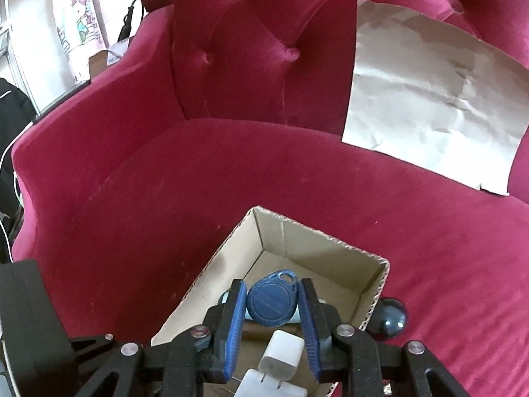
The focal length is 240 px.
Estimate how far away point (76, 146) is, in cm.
30.6
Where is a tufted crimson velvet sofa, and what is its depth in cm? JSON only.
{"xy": [160, 196], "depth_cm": 32.4}
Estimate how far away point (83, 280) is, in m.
0.247
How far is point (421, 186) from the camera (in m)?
0.278
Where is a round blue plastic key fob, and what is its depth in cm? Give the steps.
Position in the image: (272, 300)
Edges: (272, 272), (272, 327)
Size in the image = 327 − 272 = 55 px
Physical size ≈ 3.0 cm
Distance = focal length × physical size / size in the image = 240 × 3.0 / 55 = 13.1 cm
